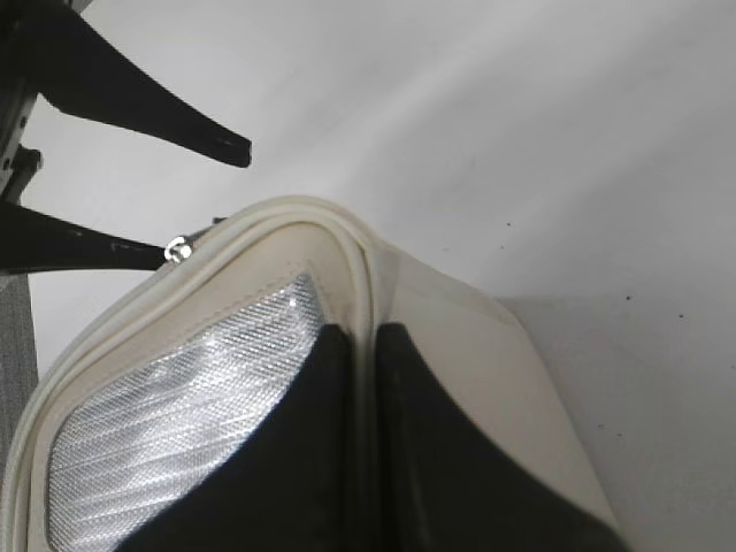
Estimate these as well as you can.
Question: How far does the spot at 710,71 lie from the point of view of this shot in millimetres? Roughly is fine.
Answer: 231

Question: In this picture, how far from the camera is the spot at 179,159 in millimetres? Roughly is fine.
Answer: 389

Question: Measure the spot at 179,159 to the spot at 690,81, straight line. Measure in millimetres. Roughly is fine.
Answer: 305

